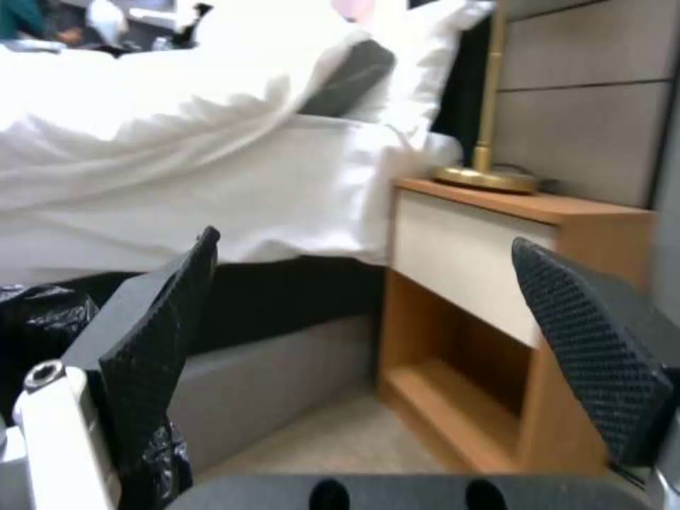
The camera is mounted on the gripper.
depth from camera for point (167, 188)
Maybe 49.3 cm.

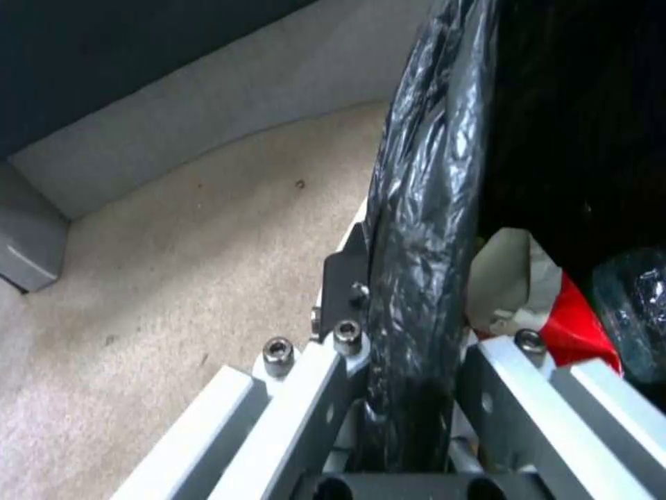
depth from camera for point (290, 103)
Maybe 59.9 cm.

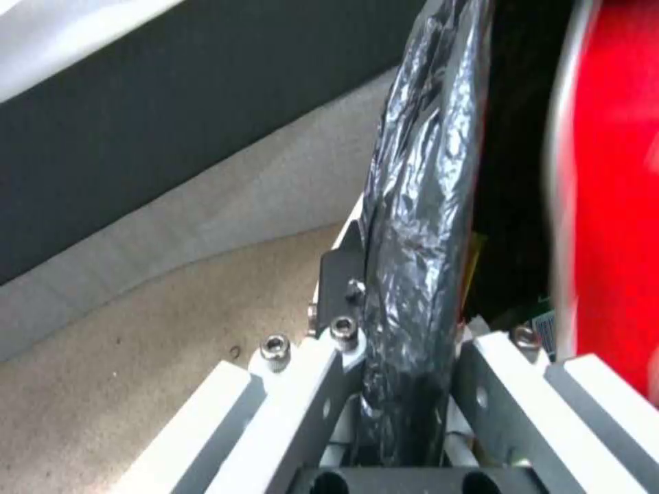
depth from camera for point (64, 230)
Maybe 31.7 cm.

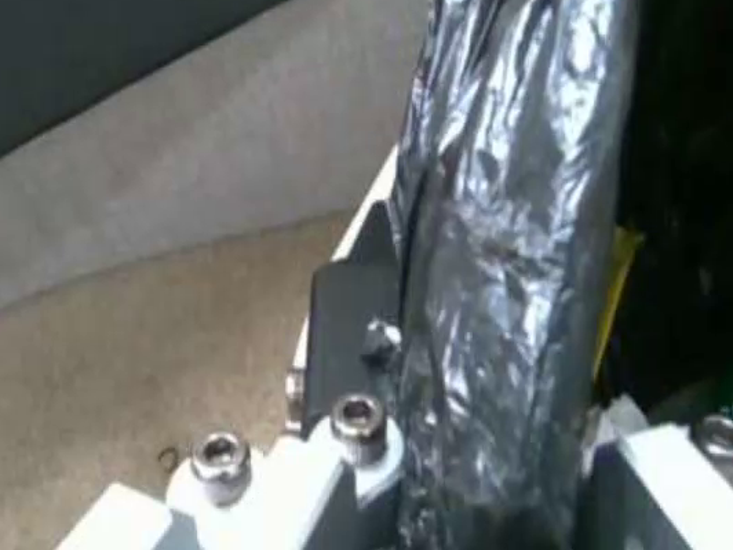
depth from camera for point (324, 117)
Maybe 43.0 cm.

